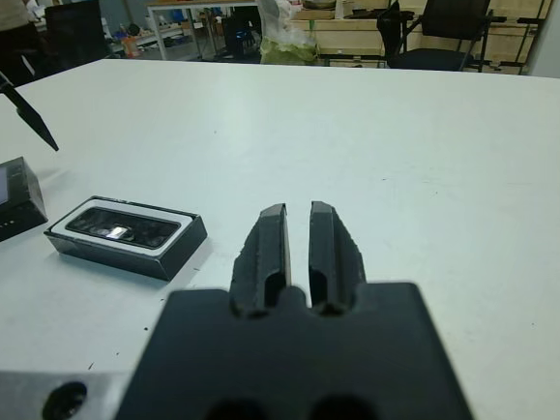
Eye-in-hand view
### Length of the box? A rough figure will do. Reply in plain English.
It's 11 cm long.

